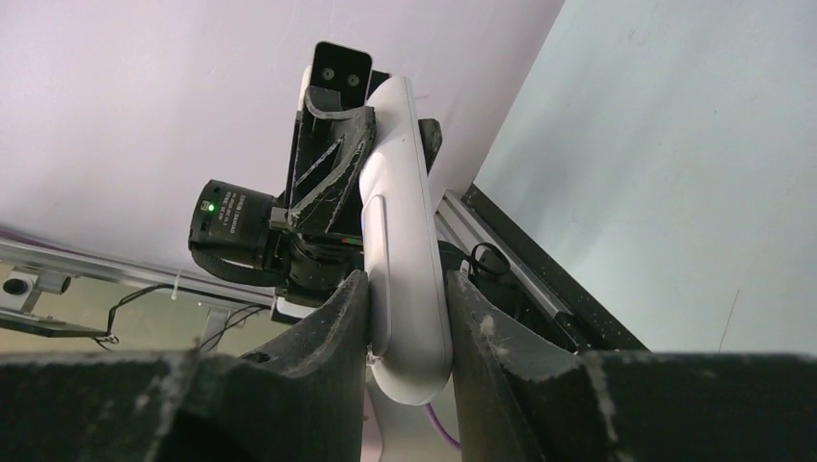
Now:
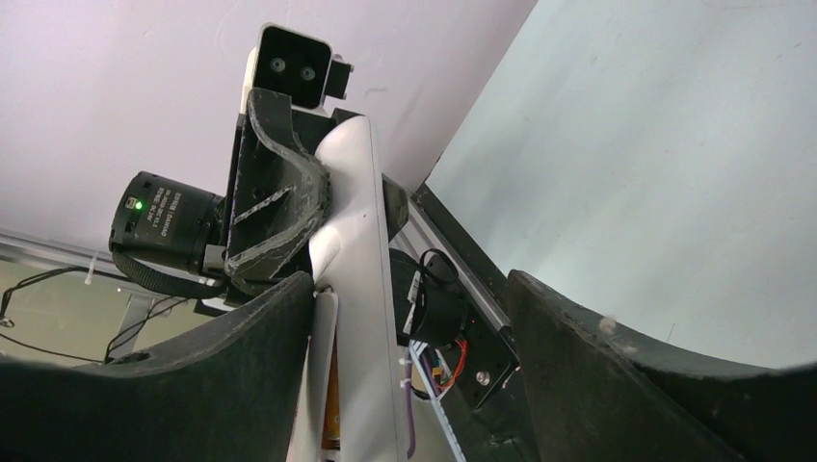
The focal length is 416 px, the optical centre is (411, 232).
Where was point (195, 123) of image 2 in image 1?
[255, 147]
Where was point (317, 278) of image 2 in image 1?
moved
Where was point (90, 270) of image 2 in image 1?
[175, 287]
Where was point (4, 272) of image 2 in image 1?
[108, 292]
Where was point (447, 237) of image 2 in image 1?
[498, 232]
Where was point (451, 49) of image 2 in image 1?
[487, 49]
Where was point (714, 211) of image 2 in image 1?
[774, 164]
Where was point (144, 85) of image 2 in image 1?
[210, 117]
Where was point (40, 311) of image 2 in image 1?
[138, 326]
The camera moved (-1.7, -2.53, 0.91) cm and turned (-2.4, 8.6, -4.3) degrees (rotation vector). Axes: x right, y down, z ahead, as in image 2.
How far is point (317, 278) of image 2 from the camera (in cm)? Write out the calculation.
In image 1: it moved, so can't triangulate
Estimated depth: about 14.6 cm
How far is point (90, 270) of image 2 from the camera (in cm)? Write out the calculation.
In image 1: (175, 287)
Lens distortion: small
Corrected for the turn = (175, 287) rotated by (2.4, -8.6, 4.3) degrees = (82, 252)
Parallax in y = 252 - 270 = -18 px
Pixels from centre = 252 - 232 = 20 px
Depth = (focal length * move down - pixels from centre * move ahead) / parallax = (416 * (-2.53) - 20 * 0.91) / (-18) = (-1052.48 - 18.2) / (-18) = -1070.68 / (-18) = 59.5 cm
